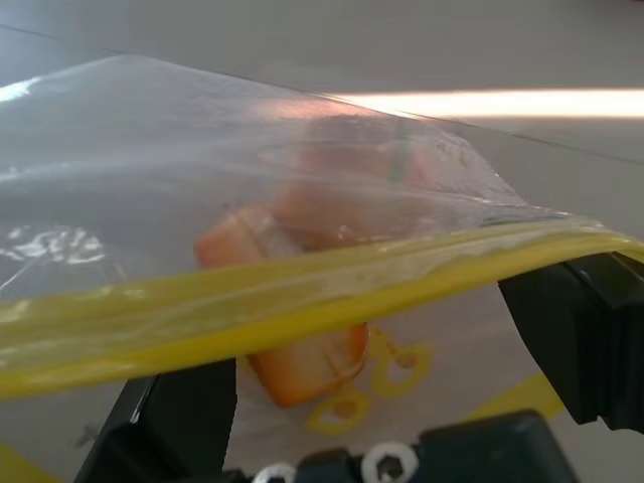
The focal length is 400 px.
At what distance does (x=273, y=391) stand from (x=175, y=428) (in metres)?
0.051

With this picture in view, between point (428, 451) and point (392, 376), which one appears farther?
point (392, 376)

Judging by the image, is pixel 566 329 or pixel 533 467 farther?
pixel 566 329

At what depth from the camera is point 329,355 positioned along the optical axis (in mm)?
120

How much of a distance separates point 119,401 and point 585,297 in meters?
0.081

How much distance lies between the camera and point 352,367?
0.125 metres

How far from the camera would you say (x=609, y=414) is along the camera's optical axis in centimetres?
6.9

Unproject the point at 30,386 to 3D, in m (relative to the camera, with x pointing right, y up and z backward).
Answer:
(-0.067, -0.034, -0.092)

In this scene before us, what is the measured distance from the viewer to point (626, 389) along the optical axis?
0.212ft

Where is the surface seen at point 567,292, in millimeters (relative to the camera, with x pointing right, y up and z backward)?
(44, -9, -69)

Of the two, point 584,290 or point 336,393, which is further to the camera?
point 336,393

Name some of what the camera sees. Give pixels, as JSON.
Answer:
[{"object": "seal strip", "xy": [301, 297]}]

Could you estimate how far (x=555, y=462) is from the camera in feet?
0.150

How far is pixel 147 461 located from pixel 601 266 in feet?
0.276

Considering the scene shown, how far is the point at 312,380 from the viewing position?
0.118 m

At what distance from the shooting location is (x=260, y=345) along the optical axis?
0.249ft

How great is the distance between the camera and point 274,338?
0.253 ft
